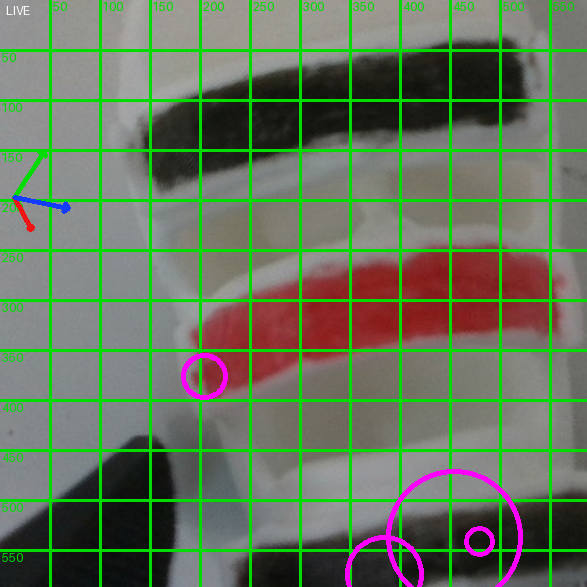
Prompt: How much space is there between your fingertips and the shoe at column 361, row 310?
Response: 53 millimetres from the fingertips.

